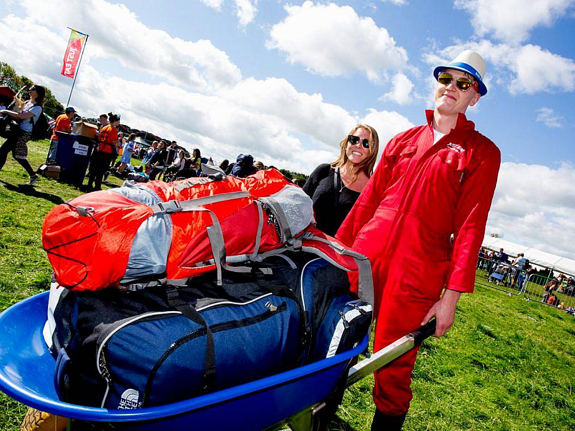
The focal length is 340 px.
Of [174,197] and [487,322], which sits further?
[487,322]

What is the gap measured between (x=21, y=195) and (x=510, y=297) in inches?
610

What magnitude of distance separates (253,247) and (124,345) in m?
0.75

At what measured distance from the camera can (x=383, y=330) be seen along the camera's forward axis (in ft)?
7.38

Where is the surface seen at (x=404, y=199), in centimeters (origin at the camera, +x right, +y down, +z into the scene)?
(76, -11, 225)

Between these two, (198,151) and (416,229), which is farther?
(198,151)

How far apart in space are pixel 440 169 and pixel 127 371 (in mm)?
1974

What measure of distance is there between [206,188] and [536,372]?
607 centimetres

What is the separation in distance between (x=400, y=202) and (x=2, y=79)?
85.5m

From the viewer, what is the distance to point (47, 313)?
5.69ft

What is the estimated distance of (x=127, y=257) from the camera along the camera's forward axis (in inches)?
54.1

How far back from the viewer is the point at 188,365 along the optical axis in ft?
4.12

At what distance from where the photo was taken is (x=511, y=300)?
39.6 ft

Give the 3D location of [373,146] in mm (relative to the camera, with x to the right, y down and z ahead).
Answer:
(829, -667, 3323)

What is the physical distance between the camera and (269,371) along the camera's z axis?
1.48 meters

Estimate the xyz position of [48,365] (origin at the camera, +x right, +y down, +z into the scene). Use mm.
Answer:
(-1052, 661, 1491)

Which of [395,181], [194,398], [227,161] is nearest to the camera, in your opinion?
[194,398]

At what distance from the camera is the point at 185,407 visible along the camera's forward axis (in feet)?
3.64

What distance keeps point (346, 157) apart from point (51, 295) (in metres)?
2.68

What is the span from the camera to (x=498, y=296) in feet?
40.8

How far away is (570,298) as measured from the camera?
48.9 ft

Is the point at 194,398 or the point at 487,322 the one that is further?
the point at 487,322

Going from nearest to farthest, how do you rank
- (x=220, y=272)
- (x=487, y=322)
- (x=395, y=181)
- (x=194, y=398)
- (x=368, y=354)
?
(x=194, y=398) → (x=220, y=272) → (x=368, y=354) → (x=395, y=181) → (x=487, y=322)
